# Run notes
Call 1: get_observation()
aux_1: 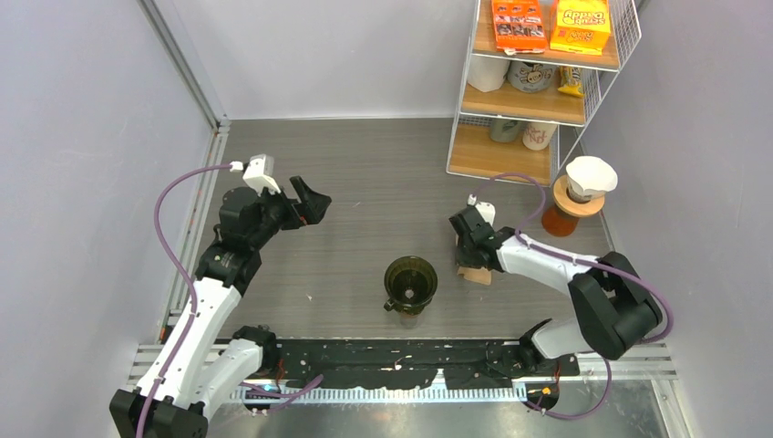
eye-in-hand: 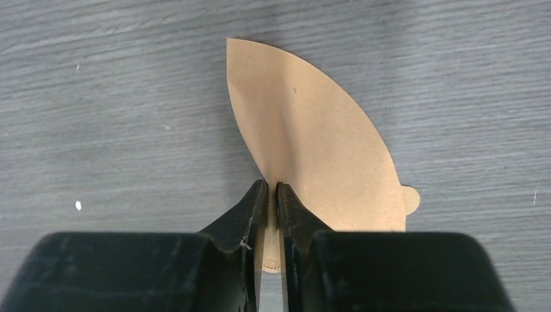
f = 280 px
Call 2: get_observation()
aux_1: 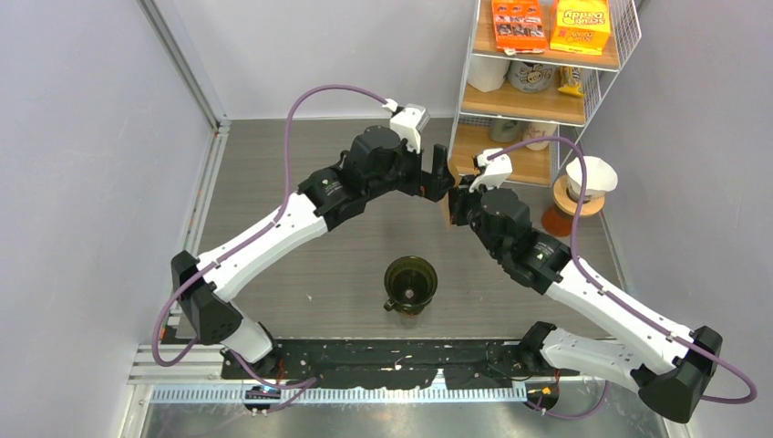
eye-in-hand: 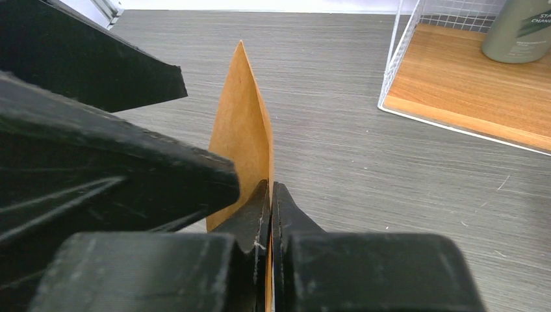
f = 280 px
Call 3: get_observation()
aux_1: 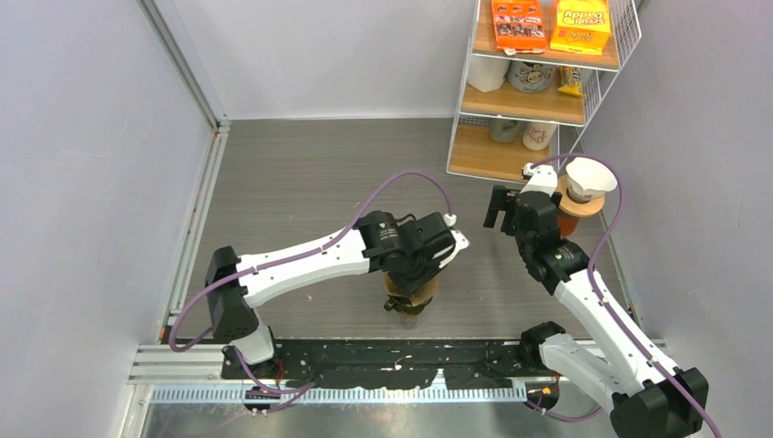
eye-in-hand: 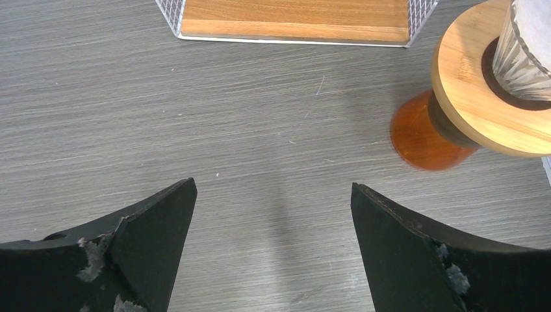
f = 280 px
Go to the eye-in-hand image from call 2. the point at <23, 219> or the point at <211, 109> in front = point at <23, 219>
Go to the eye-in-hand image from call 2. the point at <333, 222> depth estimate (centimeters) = 39.9
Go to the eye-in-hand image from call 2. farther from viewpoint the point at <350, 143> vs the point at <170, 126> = point at <170, 126>
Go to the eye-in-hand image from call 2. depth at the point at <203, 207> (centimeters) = 8.9
